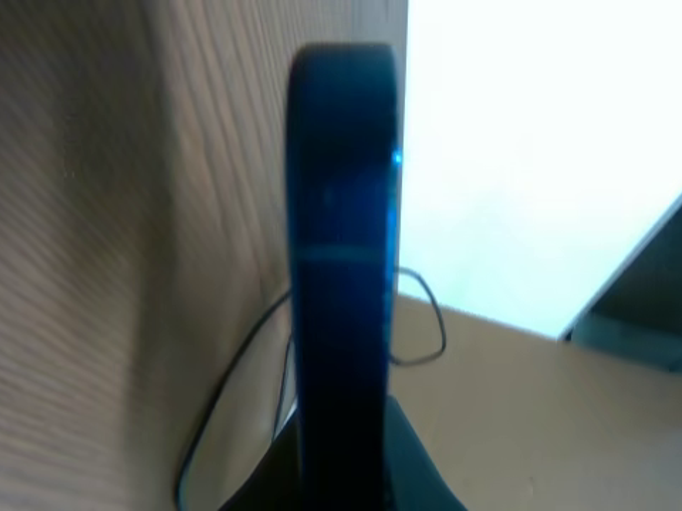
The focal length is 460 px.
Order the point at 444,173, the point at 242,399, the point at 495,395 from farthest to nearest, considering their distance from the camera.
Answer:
the point at 495,395 > the point at 444,173 > the point at 242,399

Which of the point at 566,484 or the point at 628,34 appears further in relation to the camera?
the point at 566,484

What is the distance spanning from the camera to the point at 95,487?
23.6 centimetres

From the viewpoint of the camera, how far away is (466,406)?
91.5 cm

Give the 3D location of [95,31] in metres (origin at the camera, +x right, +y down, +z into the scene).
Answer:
(-0.084, -0.076, 0.159)

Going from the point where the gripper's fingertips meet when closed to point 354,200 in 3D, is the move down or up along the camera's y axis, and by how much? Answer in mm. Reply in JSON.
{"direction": "up", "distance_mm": 40}

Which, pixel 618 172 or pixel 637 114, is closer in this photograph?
pixel 637 114

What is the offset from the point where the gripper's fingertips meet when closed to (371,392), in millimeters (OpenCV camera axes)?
(2, -17, -39)

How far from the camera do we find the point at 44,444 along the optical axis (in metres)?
0.195

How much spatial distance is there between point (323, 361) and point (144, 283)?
0.631ft

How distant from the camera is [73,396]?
0.202m

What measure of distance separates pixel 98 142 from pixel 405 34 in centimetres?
42.6

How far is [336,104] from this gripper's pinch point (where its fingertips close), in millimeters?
68

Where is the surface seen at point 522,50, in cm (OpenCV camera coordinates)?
(19.1, -21.7, 47.9)

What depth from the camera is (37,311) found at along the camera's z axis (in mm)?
172

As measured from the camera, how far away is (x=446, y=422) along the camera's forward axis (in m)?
0.904

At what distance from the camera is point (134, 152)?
192mm

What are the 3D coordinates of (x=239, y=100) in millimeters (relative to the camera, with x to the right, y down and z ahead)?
(-55, -84, 252)

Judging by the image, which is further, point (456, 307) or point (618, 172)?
point (456, 307)

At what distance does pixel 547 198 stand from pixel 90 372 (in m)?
0.609

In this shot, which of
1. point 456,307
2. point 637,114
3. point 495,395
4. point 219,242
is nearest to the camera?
point 219,242

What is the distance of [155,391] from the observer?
26.1 cm

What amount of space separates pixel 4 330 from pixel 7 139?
6.6 cm

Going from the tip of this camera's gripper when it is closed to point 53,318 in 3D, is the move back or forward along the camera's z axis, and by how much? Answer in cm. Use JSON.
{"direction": "forward", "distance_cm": 8.4}

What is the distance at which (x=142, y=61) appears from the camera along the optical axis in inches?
7.15

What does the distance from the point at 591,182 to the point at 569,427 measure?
52.1cm
